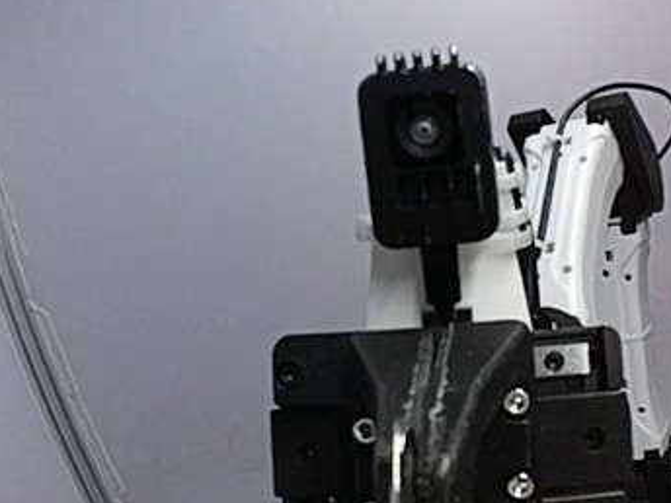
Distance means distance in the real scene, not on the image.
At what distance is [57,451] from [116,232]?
1.204ft

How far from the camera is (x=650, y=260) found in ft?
2.213

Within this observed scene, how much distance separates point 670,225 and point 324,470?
614 mm

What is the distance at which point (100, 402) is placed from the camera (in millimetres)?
917

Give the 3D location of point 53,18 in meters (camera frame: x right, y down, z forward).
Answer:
(-0.381, -0.305, 0.787)

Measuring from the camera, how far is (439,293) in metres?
0.191

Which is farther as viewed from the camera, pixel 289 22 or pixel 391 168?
pixel 289 22

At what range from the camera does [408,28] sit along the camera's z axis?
0.682m

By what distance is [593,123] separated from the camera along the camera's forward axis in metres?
0.415

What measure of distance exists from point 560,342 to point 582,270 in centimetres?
18.3

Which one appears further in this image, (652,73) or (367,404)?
(652,73)

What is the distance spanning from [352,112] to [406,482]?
2.137ft

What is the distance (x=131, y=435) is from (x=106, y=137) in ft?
1.416

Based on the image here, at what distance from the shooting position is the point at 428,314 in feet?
0.635

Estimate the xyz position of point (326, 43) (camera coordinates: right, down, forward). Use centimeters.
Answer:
(-1.2, -23.1, 70.9)

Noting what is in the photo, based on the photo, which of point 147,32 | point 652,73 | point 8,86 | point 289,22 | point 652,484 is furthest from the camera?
point 8,86

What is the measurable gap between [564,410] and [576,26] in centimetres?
58.1

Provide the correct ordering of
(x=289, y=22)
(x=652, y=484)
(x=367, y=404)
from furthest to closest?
(x=289, y=22) → (x=652, y=484) → (x=367, y=404)

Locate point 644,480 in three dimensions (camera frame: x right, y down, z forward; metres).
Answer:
(0.246, 0.188, 0.467)

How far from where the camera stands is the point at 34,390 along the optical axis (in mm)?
910

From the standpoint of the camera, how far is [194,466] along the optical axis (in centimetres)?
90.2

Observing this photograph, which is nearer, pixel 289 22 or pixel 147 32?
pixel 289 22

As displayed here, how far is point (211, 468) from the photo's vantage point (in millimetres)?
894
